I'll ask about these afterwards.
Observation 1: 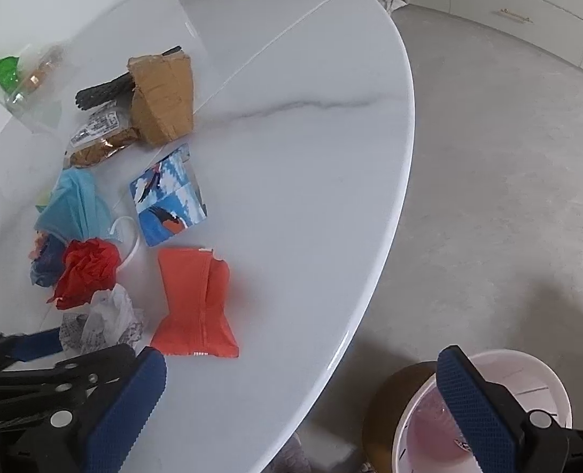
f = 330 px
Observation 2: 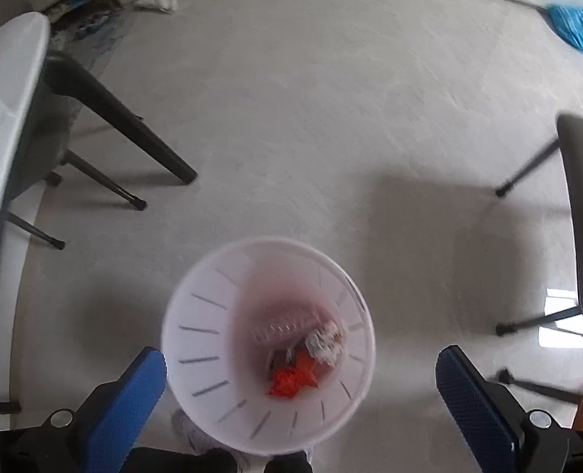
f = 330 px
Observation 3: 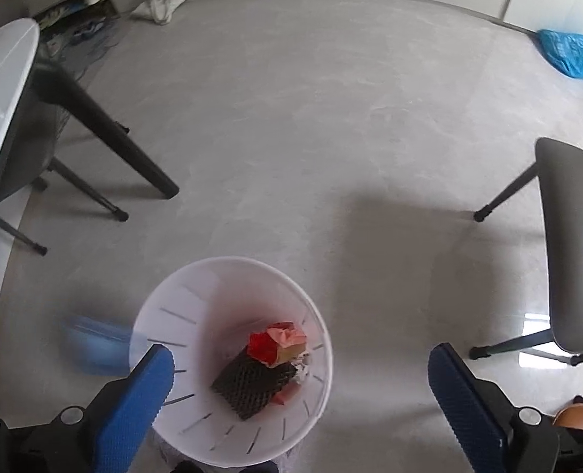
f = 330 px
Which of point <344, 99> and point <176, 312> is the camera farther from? Point <344, 99> is the farther one.
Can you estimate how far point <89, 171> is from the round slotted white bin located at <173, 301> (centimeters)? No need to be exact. Approximately 104 cm.
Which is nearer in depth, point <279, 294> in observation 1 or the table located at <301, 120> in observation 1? That's point <279, 294> in observation 1.
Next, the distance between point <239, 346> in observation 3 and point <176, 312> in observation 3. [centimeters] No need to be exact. roughly 17 cm
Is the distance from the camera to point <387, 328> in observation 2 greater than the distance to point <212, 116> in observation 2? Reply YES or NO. NO
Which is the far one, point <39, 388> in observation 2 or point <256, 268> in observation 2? The more distant is point <39, 388> in observation 2.
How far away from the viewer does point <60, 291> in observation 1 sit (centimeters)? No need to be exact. Somewhere near 20 cm.
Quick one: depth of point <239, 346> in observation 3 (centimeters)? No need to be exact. Point <239, 346> in observation 3 sits about 55 cm away.
